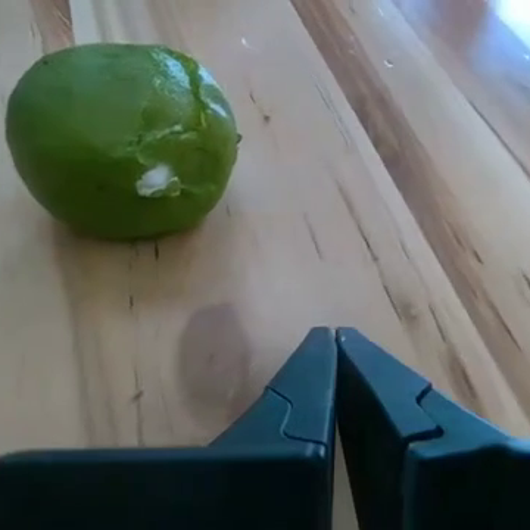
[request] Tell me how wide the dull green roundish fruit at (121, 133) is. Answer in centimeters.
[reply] 5.3
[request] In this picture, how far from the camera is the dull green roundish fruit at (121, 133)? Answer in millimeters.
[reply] 106
